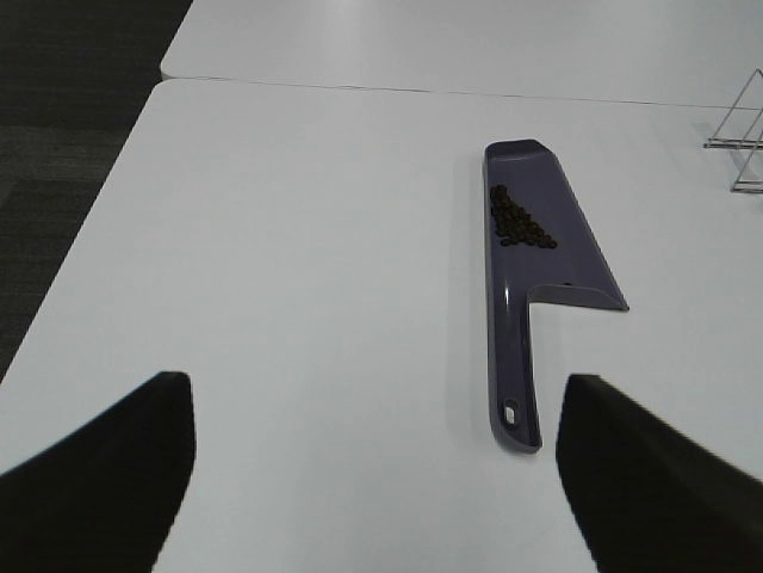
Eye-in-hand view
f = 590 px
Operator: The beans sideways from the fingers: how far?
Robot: Right by 12.6 cm
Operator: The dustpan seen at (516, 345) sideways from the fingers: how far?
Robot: Right by 10.4 cm
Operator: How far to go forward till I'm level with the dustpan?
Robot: 27.5 cm
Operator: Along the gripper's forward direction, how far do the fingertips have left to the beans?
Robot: 39.0 cm
